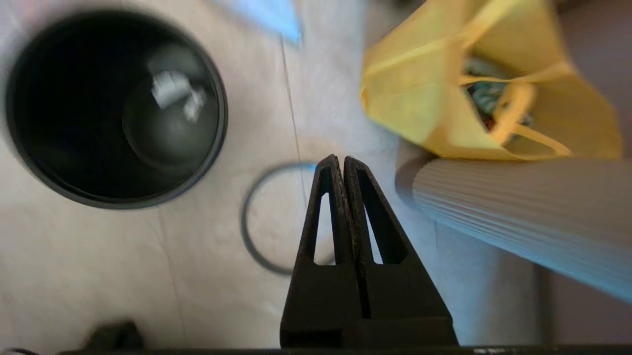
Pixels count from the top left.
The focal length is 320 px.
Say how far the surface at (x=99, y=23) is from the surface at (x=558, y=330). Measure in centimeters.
Looks like 115.5 cm.
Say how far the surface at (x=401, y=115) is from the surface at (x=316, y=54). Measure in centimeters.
Looks like 22.8 cm.
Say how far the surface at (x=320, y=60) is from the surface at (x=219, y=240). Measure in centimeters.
Looks like 44.7 cm.
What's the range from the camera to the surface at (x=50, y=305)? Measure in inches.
24.8 in from the camera.
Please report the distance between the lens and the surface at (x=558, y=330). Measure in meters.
Around 0.793 m.
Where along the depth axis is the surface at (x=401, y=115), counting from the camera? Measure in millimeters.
It's roughly 606 mm from the lens.
